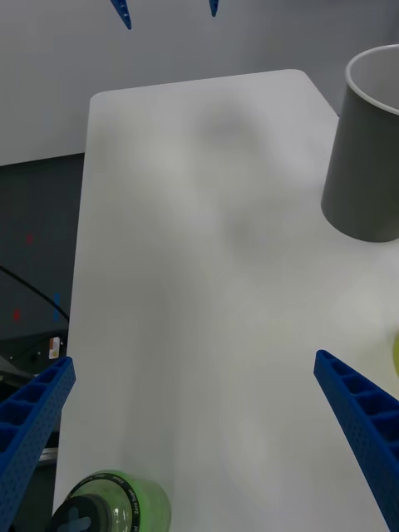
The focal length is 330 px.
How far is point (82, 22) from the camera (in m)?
1.410
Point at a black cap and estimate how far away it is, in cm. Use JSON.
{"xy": [91, 512], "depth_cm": 18.0}
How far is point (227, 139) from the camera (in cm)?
73.7
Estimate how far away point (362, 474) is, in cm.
35.4
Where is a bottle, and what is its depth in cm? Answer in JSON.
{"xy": [101, 501], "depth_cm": 19.3}
